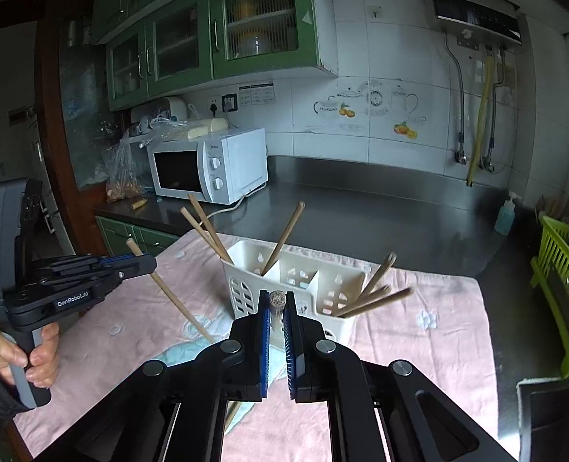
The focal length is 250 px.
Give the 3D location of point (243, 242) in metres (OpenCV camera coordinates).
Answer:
(-0.061, 0.017, 0.375)

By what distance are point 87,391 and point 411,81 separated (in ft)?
4.13

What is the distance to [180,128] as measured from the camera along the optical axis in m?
0.89

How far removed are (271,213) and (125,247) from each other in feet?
2.47

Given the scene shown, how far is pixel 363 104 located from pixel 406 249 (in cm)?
60.0

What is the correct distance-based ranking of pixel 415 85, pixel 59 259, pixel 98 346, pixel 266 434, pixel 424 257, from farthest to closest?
1. pixel 415 85
2. pixel 424 257
3. pixel 98 346
4. pixel 266 434
5. pixel 59 259

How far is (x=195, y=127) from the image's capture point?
0.90 metres

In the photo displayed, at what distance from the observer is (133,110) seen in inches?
42.81

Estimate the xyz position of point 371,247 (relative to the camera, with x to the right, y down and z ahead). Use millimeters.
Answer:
(228, 41, 629)

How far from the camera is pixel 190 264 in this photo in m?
0.57

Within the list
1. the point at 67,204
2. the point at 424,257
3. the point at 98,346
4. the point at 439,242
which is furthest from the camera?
the point at 67,204

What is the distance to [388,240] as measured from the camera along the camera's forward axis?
65.9cm

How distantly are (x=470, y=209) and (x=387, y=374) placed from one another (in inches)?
42.65

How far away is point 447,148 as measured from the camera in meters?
0.80

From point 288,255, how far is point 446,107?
0.89 m

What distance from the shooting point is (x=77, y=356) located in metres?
0.30

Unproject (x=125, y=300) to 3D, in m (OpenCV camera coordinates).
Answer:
(-0.342, 0.150, 0.444)

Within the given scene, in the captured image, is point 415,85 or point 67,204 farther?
point 67,204

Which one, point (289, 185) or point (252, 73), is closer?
point (252, 73)

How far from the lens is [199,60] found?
2.273ft

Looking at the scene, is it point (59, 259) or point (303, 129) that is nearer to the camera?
point (59, 259)

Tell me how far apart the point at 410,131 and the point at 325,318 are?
0.86 meters

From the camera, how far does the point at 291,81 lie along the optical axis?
91.9 cm
